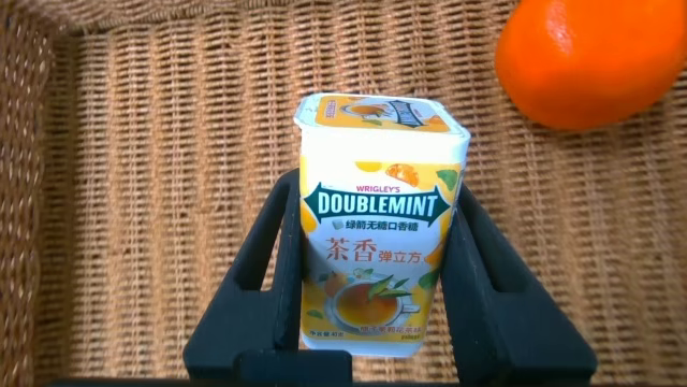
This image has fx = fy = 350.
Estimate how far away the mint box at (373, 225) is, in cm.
11.0
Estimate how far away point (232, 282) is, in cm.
9.2
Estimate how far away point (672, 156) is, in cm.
18.2
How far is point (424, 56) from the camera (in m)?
0.20
